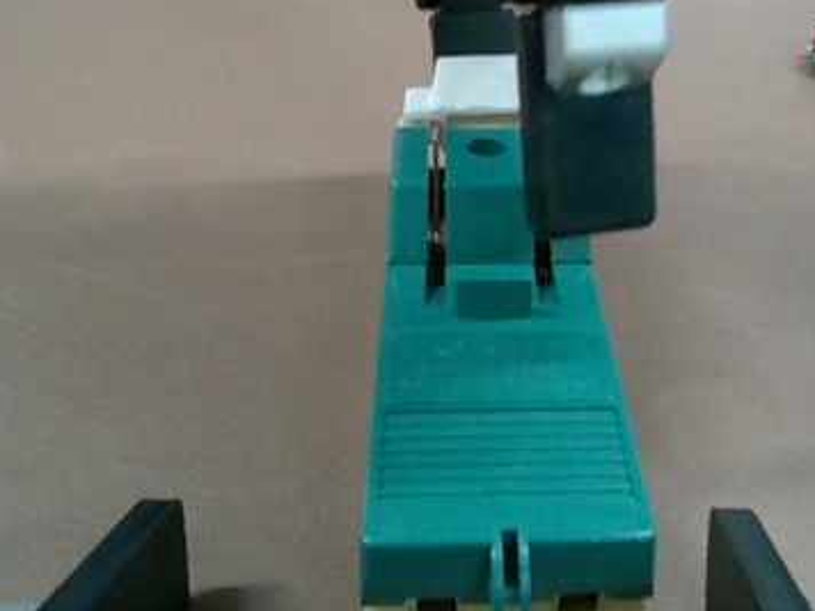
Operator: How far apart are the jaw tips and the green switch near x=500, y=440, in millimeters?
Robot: 36
